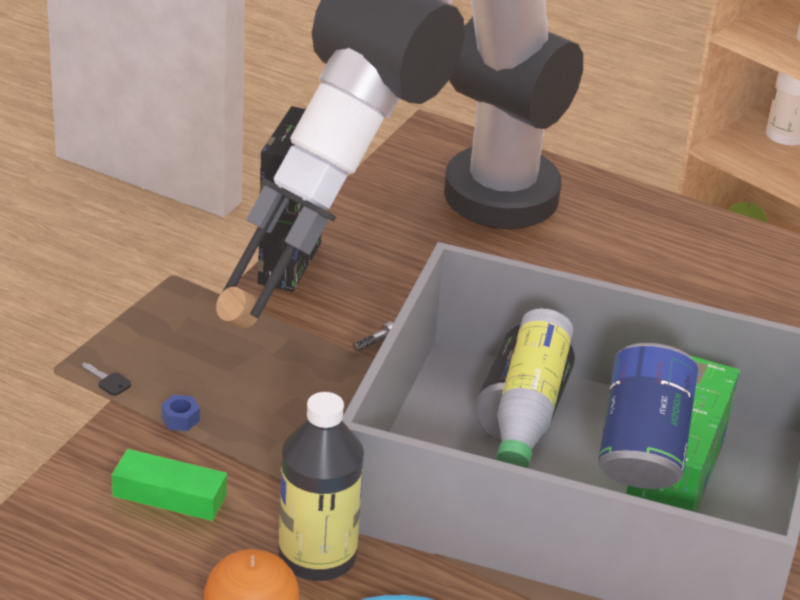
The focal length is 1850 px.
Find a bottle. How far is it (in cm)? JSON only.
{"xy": [532, 383], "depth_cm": 167.5}
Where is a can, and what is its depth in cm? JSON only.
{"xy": [648, 416], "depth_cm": 157.8}
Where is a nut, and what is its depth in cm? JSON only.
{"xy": [180, 412], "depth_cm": 178.4}
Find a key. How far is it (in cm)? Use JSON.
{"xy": [109, 381], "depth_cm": 180.9}
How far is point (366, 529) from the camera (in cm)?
166.4
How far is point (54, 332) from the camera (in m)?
3.265
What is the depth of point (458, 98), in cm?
400.0
